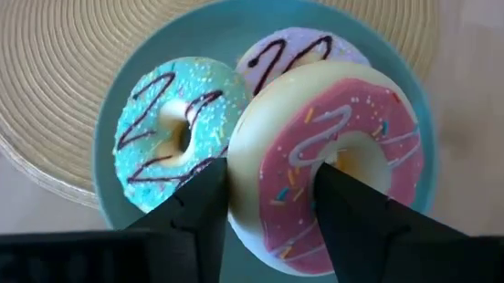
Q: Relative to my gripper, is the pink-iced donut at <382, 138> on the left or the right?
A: Right
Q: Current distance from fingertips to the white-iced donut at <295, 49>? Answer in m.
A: ~0.090 m
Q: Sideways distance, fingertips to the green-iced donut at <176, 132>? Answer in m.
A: Left 0.048 m
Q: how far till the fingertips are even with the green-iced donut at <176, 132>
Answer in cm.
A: ~4.9 cm
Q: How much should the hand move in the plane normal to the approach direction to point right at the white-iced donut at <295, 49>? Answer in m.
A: Right 0.018 m, up 0.036 m
